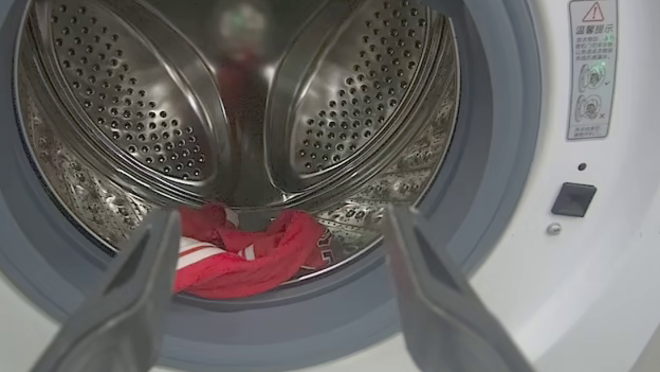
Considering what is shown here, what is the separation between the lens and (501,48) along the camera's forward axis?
28.3 cm

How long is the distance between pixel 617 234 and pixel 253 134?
462 mm

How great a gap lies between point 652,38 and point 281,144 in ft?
1.578

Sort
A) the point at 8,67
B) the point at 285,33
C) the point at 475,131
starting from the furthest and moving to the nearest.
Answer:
the point at 285,33, the point at 475,131, the point at 8,67

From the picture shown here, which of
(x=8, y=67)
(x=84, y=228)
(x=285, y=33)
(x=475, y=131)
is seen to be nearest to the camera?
(x=8, y=67)

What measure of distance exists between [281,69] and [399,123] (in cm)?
17.6

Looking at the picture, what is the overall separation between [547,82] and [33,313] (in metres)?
0.347

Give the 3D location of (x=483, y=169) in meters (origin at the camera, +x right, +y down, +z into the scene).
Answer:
(0.092, -0.010, 0.321)

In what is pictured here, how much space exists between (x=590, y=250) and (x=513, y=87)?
0.440 ft

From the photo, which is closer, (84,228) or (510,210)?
(510,210)

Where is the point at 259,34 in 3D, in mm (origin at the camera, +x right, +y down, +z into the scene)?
(-87, -184, 633)

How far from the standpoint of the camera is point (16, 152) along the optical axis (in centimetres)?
32.5

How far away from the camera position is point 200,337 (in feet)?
1.192

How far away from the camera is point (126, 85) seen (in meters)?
0.652

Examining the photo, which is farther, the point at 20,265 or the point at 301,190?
the point at 301,190

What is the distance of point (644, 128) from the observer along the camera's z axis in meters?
0.314

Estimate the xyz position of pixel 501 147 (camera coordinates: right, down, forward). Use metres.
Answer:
(0.100, -0.022, 0.313)

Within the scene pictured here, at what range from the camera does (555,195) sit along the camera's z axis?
1.103 feet

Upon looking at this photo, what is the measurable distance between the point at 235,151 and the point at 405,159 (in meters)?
0.226

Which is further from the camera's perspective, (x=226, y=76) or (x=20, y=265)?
(x=226, y=76)

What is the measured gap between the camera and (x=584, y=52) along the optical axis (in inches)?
11.55

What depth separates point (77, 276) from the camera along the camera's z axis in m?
0.338

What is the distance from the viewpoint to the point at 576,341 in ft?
1.217
